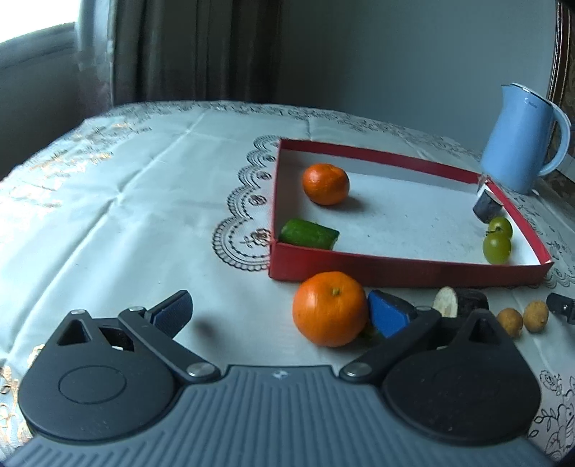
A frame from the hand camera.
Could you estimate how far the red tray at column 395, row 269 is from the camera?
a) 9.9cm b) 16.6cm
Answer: b
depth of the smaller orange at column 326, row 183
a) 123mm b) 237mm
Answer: b
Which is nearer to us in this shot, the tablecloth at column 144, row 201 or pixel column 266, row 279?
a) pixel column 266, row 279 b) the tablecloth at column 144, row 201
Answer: a
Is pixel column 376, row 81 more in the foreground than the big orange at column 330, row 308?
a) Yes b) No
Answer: b
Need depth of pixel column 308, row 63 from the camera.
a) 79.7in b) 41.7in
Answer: b
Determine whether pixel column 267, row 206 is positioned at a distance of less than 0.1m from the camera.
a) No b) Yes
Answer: a
